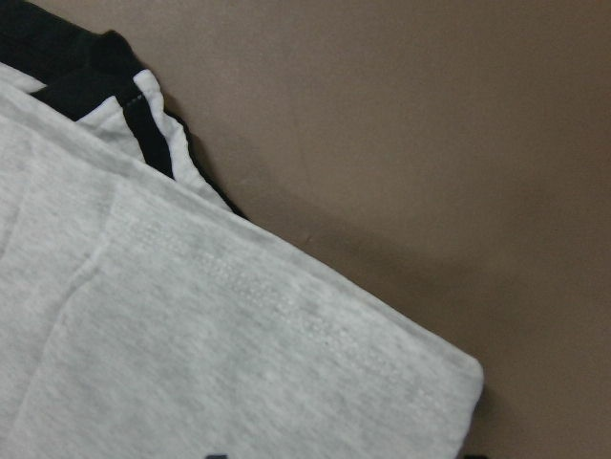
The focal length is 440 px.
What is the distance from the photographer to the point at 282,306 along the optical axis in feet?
0.534

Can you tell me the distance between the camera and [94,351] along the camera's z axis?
0.582 feet

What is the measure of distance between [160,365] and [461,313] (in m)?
0.117

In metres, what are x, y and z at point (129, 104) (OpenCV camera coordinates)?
(-0.073, -0.051, 0.183)

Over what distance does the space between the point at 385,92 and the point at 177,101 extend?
8.6 centimetres

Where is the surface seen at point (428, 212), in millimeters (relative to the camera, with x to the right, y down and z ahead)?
(46, -6, 167)

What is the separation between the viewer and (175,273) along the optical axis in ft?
0.572

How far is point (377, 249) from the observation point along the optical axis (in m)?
0.170

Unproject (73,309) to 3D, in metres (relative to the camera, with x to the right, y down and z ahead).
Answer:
(-0.096, 0.033, 0.181)

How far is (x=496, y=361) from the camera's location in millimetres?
161

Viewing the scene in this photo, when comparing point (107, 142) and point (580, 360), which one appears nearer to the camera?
point (580, 360)

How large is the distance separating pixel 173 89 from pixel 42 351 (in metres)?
0.122

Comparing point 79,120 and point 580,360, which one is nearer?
point 580,360

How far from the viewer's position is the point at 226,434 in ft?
0.537

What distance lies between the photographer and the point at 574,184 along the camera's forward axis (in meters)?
0.162

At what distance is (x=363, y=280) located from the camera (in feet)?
0.556

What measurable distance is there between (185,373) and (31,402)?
69 millimetres

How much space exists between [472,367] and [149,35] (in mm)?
182

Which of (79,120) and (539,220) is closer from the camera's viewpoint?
(539,220)

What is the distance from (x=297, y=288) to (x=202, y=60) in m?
0.103

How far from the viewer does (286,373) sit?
16.0cm
